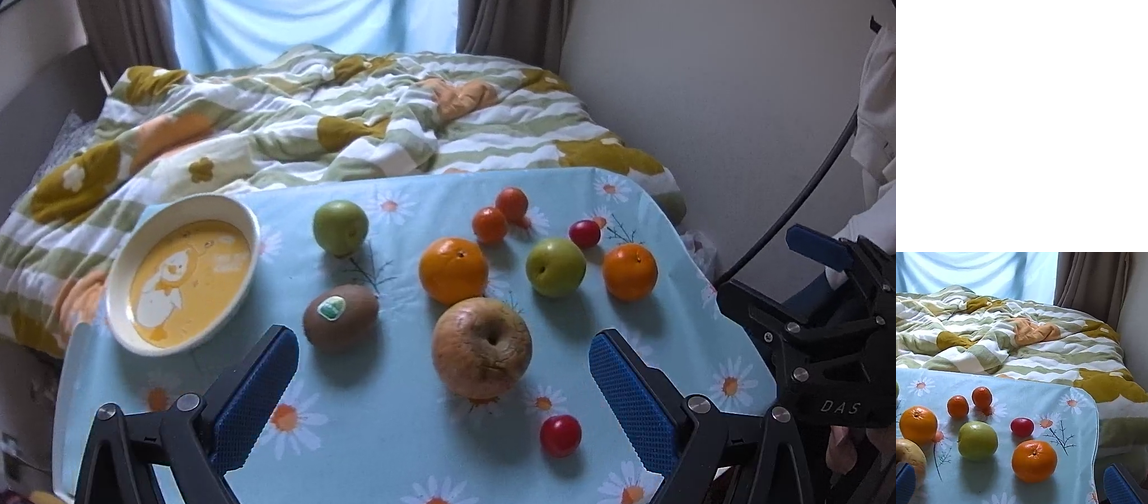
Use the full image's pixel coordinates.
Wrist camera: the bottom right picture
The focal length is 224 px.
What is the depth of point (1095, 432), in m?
0.318
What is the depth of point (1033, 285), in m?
1.416
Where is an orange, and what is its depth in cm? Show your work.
Pixel: (1034, 461)
Opposite edges: (1011, 461), (1057, 461)
Size in pixels = 1057 - 1011 = 46 px
Physical size ≈ 5.7 cm
Distance from the camera = focal length × physical size / size in pixels = 224 × 5.7 / 46 = 27.8 cm
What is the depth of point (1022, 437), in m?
0.338
